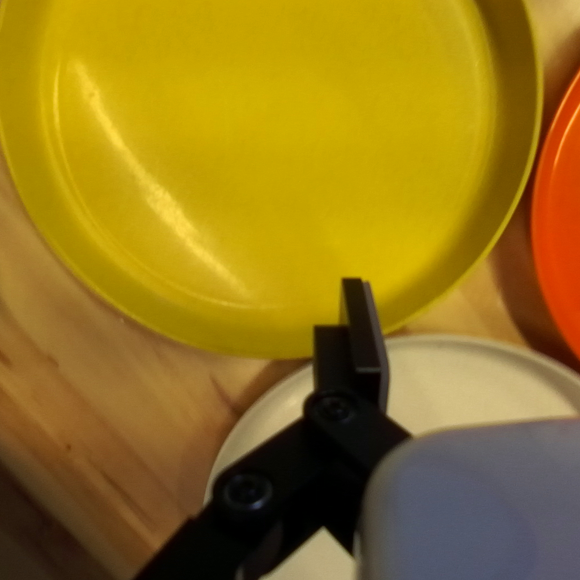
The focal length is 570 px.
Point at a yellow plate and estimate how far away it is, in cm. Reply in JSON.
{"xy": [265, 147], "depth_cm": 28.6}
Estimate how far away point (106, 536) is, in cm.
35.6
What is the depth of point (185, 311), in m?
0.301
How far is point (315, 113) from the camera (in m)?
0.280
